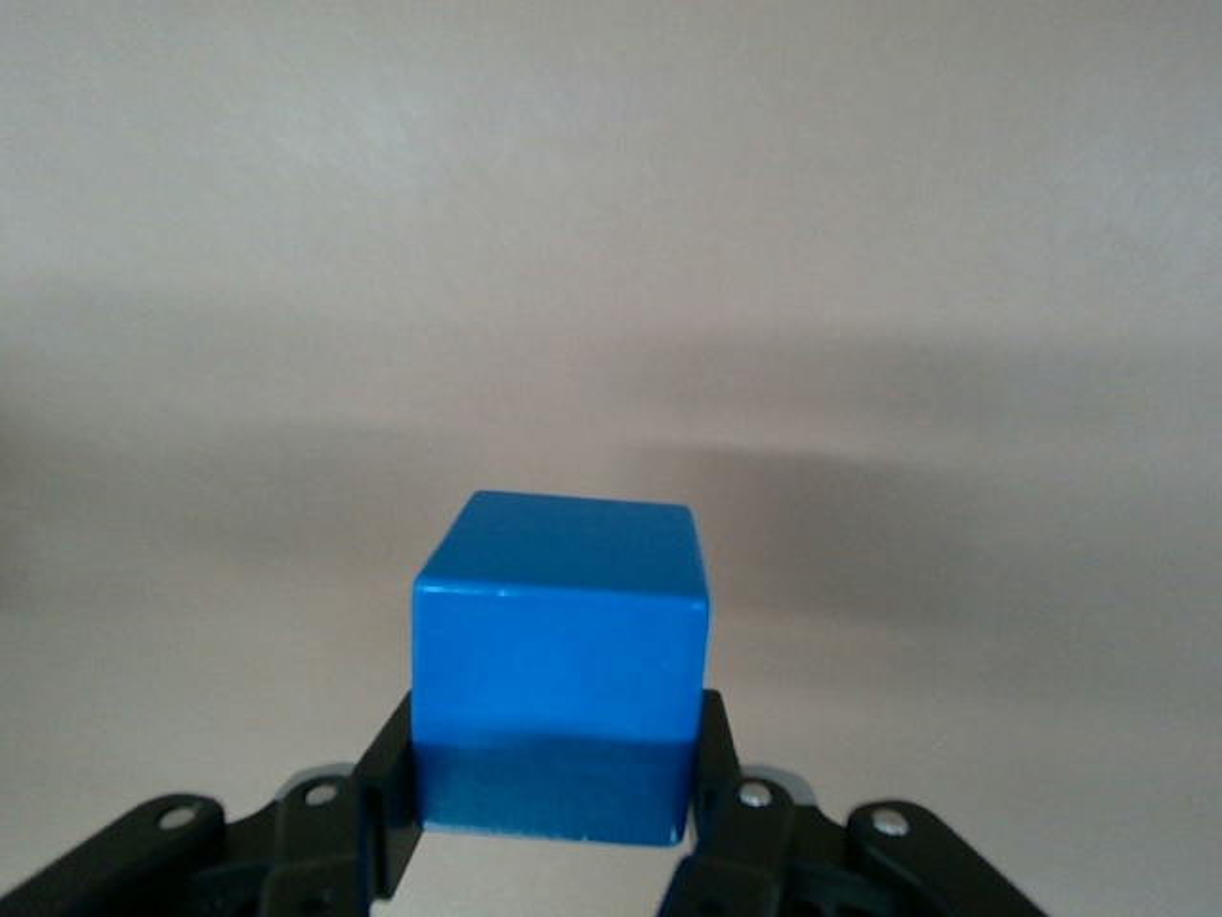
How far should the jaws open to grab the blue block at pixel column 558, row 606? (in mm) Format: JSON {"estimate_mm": 51}
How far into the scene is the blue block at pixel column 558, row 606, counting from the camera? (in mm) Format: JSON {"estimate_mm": 128}
